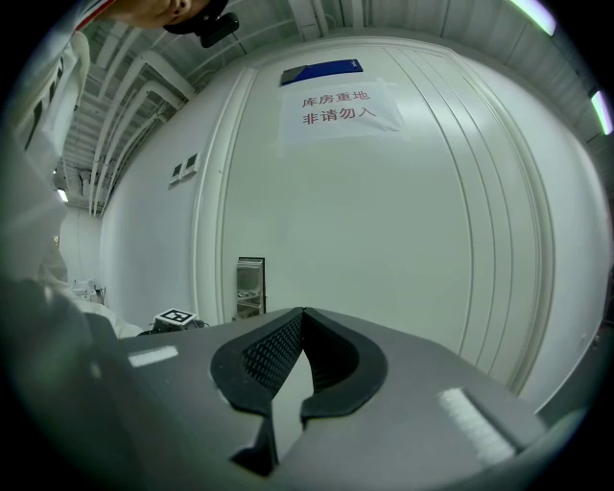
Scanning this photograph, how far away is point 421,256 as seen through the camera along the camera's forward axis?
0.218 meters

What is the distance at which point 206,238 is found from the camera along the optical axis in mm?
342

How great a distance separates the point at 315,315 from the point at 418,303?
237 millimetres

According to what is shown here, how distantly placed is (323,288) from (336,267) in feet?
0.151

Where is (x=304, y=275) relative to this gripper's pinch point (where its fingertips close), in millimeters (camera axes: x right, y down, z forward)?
(5, 12, 166)

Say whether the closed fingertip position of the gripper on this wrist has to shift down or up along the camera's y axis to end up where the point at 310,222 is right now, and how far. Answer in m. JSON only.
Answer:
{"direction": "up", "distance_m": 0.090}

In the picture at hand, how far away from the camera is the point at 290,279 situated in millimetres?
280

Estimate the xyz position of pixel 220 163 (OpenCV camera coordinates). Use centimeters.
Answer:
(-25.3, -23.2, 36.2)

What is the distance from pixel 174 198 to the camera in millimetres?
443

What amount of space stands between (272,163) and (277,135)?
88mm

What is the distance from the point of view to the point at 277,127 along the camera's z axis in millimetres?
324

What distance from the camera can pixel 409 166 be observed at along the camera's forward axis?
0.233 meters

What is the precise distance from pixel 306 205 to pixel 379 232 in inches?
5.80

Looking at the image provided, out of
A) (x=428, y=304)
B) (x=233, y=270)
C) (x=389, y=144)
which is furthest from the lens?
(x=233, y=270)

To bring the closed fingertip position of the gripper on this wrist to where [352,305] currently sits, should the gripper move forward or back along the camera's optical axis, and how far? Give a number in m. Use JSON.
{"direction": "forward", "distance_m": 0.137}

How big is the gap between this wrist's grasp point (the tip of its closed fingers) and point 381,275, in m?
0.190

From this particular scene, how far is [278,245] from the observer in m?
0.293

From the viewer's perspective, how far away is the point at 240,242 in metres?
0.321

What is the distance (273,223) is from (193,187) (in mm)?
364

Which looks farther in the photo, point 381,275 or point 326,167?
point 326,167

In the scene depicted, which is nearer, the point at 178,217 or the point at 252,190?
the point at 252,190

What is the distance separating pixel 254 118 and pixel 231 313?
561mm

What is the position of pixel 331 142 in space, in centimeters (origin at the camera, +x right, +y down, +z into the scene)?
(5.7, -21.9, 28.0)

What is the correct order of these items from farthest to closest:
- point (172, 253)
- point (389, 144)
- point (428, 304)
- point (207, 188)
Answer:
point (172, 253), point (207, 188), point (389, 144), point (428, 304)

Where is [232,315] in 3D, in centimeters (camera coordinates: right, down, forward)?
(-18.1, 18.4, 31.4)

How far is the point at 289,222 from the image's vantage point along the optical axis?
0.291 metres

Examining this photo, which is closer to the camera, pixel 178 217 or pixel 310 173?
pixel 310 173
